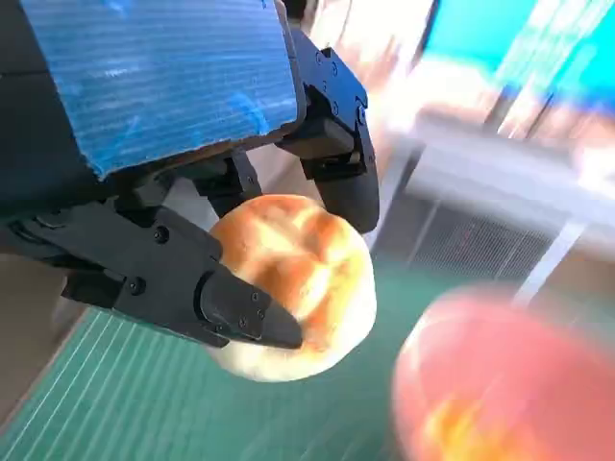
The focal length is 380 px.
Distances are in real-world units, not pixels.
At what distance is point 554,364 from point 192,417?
27.2 centimetres

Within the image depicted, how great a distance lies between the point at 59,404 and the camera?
23.8 centimetres

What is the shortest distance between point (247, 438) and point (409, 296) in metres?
0.257

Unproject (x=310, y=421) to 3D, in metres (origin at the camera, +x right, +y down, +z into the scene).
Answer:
(0.003, 0.138, 0.274)

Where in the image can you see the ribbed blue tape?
[162,77]

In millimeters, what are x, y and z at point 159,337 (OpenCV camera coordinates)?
(-118, 84, 302)

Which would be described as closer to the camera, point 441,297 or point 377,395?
point 377,395

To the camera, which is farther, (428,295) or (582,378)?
(428,295)

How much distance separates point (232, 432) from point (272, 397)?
0.041m

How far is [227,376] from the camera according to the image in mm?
287

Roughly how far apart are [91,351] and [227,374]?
100mm

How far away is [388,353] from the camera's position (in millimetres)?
351

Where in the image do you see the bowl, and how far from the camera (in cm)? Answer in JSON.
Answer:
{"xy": [499, 383], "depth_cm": 29.4}

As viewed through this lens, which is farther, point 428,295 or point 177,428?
point 428,295

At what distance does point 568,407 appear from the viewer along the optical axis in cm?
27.5

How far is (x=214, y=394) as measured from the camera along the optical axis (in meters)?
0.273

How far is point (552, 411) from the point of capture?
0.915ft

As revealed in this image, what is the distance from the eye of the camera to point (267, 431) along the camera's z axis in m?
0.259

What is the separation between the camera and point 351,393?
0.304 meters
